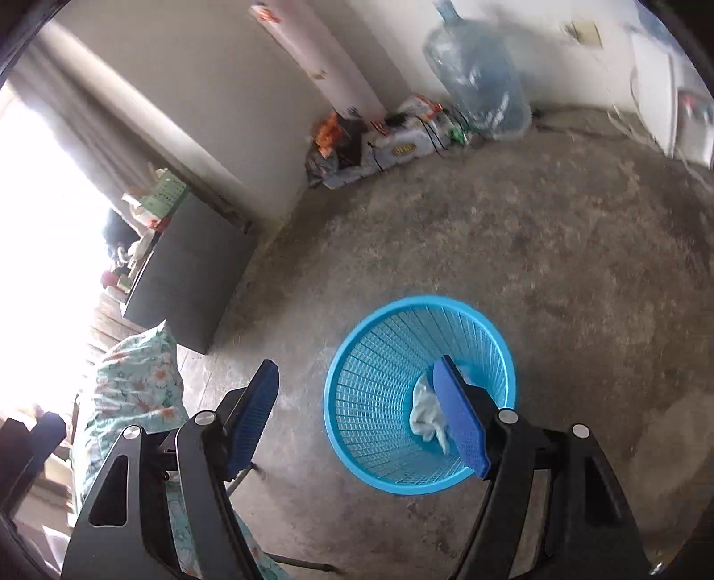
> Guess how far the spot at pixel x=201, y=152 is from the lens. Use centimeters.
Approximately 83.6 cm
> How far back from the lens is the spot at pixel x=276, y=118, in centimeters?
Approximately 99.9 cm
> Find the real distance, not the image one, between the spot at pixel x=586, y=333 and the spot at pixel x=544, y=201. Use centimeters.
Approximately 34.2 cm
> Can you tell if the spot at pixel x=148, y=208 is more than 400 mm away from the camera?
Yes
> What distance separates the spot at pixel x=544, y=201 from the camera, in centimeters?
Approximately 52.6 cm
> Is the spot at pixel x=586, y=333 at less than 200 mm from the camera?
No
